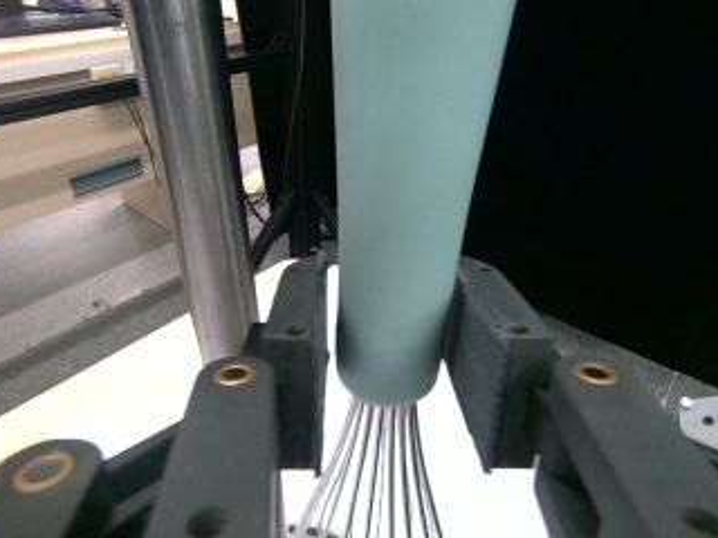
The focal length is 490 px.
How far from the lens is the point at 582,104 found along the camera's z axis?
0.83 m

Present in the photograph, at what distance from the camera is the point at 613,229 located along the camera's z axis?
903mm

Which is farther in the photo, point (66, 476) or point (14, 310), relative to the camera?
point (14, 310)

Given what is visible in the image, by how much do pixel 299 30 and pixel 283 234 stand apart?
69.0cm

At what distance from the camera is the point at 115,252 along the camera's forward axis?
168.9 centimetres

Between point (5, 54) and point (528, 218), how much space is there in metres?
1.22

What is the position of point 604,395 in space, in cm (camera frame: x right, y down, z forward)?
(3.3, 1.7, 6.7)

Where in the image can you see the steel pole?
(187,169)

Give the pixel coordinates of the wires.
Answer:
(371,471)

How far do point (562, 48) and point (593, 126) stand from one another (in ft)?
0.46

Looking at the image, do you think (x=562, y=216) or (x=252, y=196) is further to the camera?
(x=252, y=196)

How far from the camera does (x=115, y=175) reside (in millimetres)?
1363

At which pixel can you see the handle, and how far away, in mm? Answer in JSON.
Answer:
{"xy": [411, 169], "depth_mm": 76}

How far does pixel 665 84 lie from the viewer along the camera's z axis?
74.9 centimetres

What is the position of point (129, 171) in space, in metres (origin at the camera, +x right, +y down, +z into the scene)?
(-0.676, -0.287, 1.390)

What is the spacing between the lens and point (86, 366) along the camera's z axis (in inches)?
49.02

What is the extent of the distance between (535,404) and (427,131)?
45 mm

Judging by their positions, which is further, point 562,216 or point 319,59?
point 319,59

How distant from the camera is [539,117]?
890 mm

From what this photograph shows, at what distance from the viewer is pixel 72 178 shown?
128.0 cm
